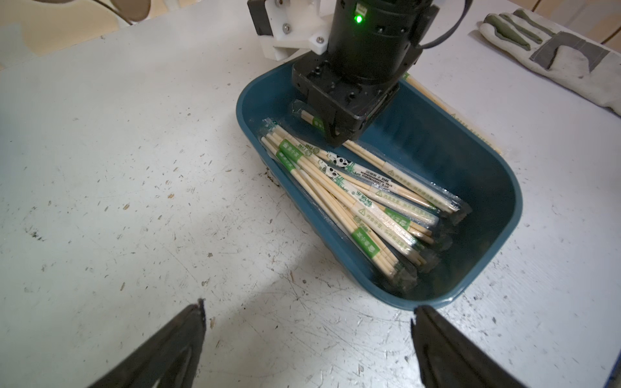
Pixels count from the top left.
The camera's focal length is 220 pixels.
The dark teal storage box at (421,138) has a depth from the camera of 24 centimeters.
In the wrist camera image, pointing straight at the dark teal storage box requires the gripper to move up.
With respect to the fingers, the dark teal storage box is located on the right.
